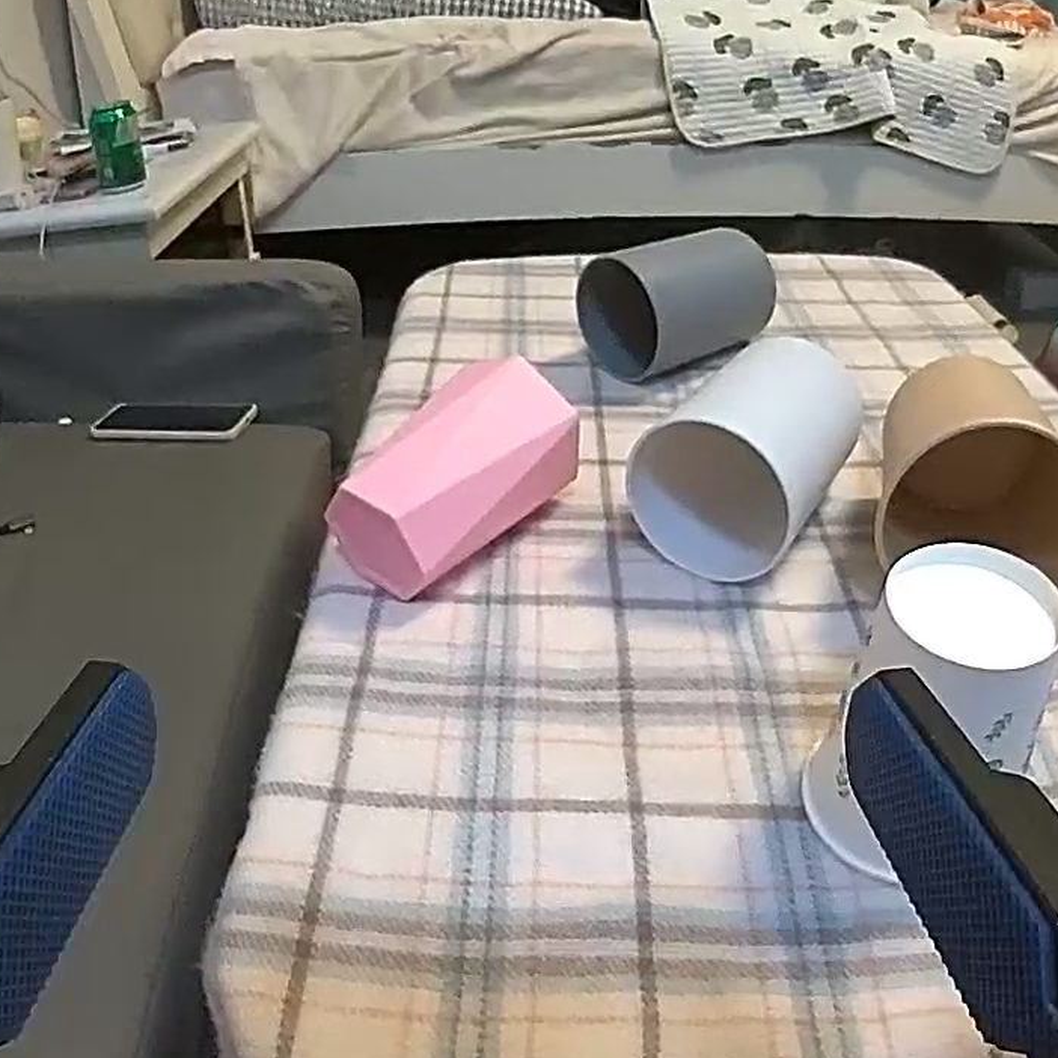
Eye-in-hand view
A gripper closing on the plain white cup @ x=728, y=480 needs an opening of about 6.3 centimeters.
